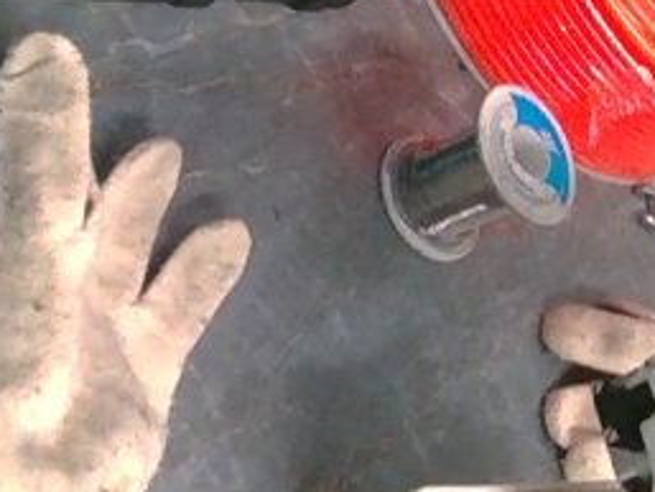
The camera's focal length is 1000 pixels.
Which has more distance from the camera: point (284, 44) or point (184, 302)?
My answer is point (284, 44).
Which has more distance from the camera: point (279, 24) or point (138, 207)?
My answer is point (279, 24).
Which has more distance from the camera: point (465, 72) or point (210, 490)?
My answer is point (465, 72).
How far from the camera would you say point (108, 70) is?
39.7 cm.
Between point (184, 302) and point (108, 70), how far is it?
They're about 9.9 cm apart.
